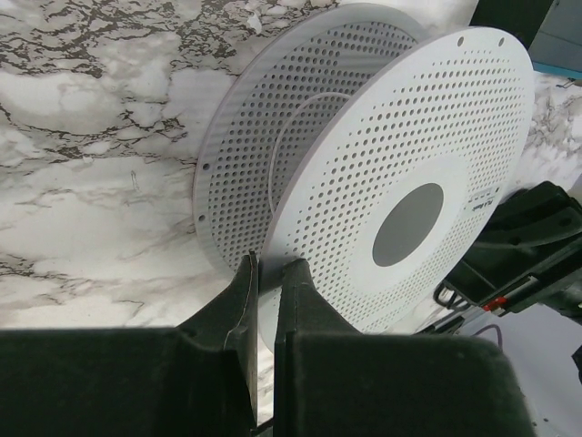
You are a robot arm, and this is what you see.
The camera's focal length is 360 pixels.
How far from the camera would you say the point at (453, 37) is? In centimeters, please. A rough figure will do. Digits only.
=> 13
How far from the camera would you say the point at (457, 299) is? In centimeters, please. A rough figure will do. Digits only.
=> 57
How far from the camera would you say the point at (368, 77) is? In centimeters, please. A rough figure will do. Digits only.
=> 20
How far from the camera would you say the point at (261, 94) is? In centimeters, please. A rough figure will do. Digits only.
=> 17
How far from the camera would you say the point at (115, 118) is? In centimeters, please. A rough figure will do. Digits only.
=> 14
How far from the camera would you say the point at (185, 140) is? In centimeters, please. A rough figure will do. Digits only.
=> 17
